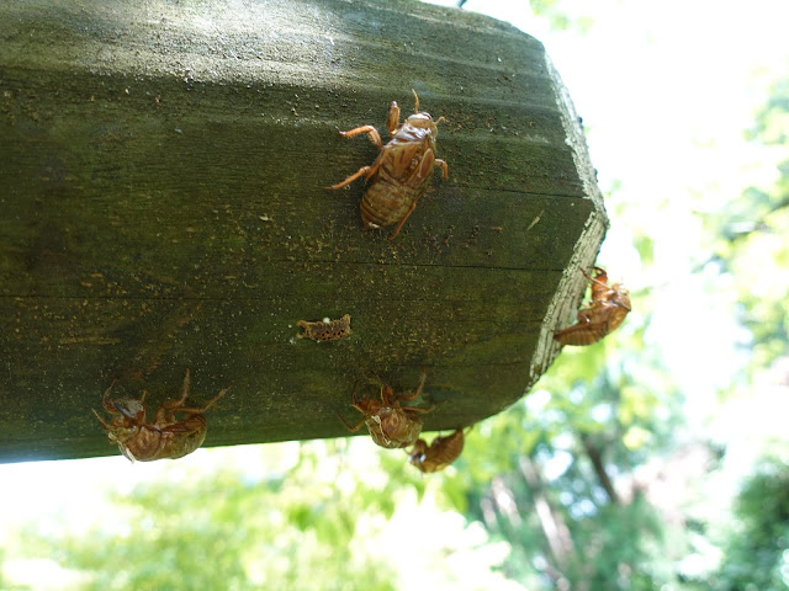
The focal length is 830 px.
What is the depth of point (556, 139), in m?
0.222
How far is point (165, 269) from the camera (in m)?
0.190
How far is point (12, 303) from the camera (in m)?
0.183
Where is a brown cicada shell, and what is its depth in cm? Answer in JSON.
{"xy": [397, 168], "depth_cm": 19.9}
